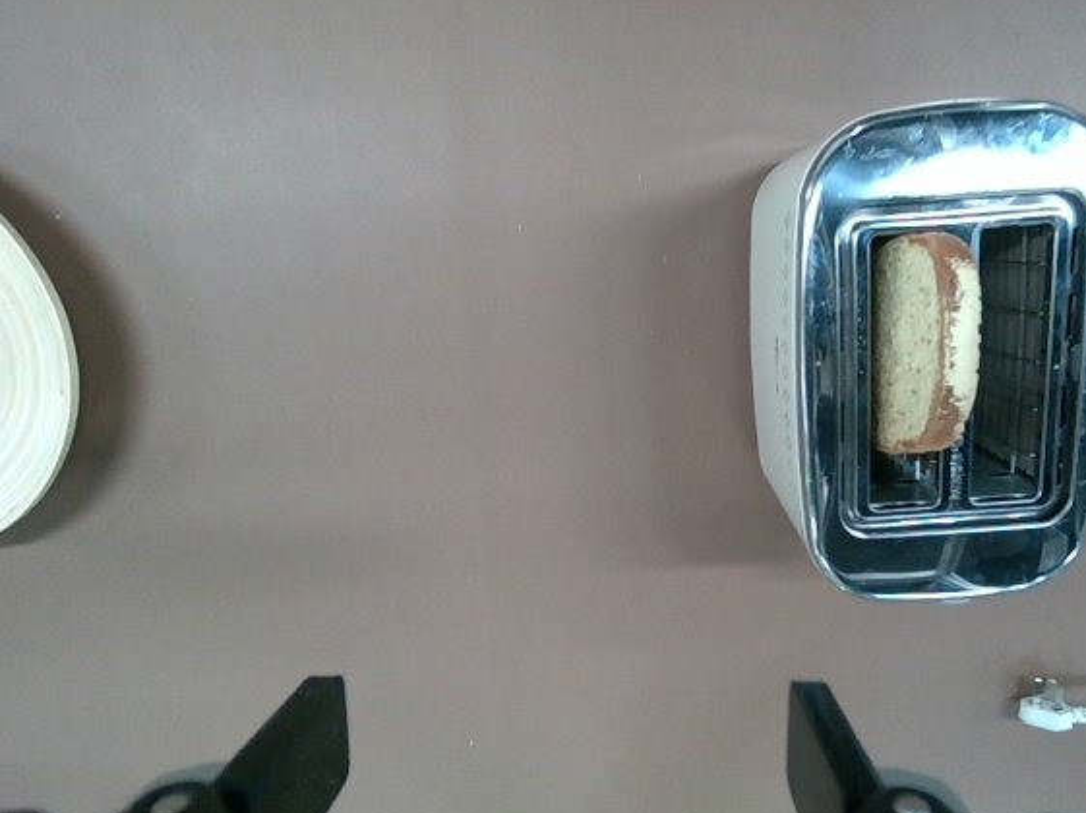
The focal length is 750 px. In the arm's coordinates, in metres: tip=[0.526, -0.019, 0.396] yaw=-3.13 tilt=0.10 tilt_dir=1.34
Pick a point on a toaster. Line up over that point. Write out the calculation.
Toaster: pixel (982, 517)
Where the gripper would land: (617, 393)
Offset right in the picture ≈ 0.193 m
Offset up in the picture ≈ -0.038 m
Picture right, in the arm's axes = (cos(yaw), sin(yaw)) = (cos(-3.13), sin(-3.13)) = (-1.000, -0.012)
Picture up, in the arm's axes = (-sin(yaw), cos(yaw)) = (0.012, -1.000)
Move = offset right × picture right + offset up × picture up = 0.193 × (-1.000, -0.012) + (-0.038) × (0.012, -1.000) = (-0.193, 0.036) m
New position = tip + move = (0.526, -0.019) + (-0.193, 0.036) = (0.333, 0.017) m
Distance to move = √((-0.193)² + 0.036²) = 0.196 m
Already lined up (within 0.02 m)? 0.196 ≥ 0.02, so no
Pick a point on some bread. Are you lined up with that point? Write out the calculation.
Bread: pixel (922, 281)
Where the gripper would land: (617, 393)
Offset right in the picture ≈ 0.146 m
Offset up in the picture ≈ 0.083 m
Picture right, in the arm's axes = (cos(yaw), sin(yaw)) = (cos(-3.13), sin(-3.13)) = (-1.000, -0.012)
Picture up, in the arm's axes = (-sin(yaw), cos(yaw)) = (0.012, -1.000)
Move = offset right × picture right + offset up × picture up = 0.146 × (-1.000, -0.012) + 0.083 × (0.012, -1.000) = (-0.145, -0.085) m
New position = tip + move = (0.526, -0.019) + (-0.145, -0.085) = (0.381, -0.104) m
Distance to move = √((-0.145)² + (-0.085)²) = 0.168 m
Lined up (within 0.02 m)? 0.168 ≥ 0.02, so no
